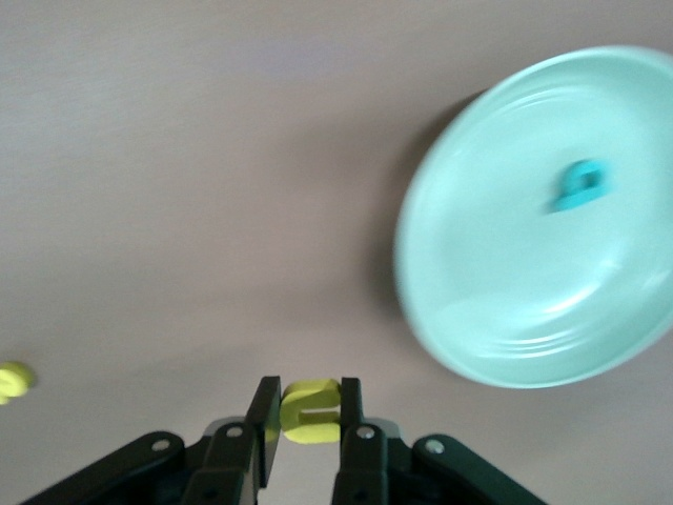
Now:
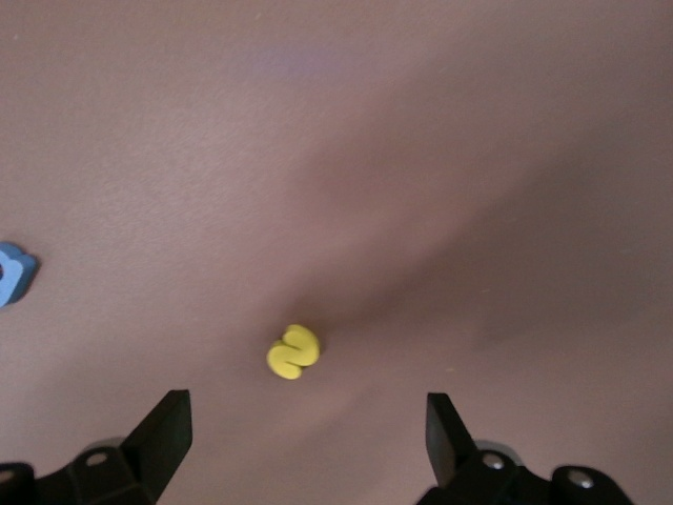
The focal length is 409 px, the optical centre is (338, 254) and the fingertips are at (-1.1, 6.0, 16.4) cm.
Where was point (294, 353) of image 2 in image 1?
[5, 385]
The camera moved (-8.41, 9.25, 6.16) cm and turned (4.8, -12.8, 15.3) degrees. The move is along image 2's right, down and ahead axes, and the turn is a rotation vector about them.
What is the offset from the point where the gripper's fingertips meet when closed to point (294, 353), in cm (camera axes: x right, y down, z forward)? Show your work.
Same point in image 1: (5, 385)
Lens distortion: small
With the camera's turn undone = (5, 385) rotated by (-4.8, 12.8, -15.3) degrees = (170, 469)
Parallax in x = 170 - 294 = -124 px
Pixels from centre = 170 - 338 = -168 px
Depth = (focal length × move right - pixels from centre × move ahead) / parallax = (409 × (-8.41) - (-168) × 6.16) / (-124) = (-3439.69 - (-1034.88)) / (-124) = -2404.81 / (-124) = 19.4 cm
Right of the camera = (x - centre x) × depth / focal length = (294 - 338) × 19.4 / 409 = -2.1 cm
Down from the camera = (y - centre y) × depth / focal length = (353 - 254) × 19.4 / 409 = 4.7 cm
From the fingertips = (right, down, depth) - fingertips = (-2.1, 4.7, 19.4) - (-1.1, 6.0, 16.4) = (-1.0, -1.3, 3.0) cm
Would the fingertips close on that exact spot? no
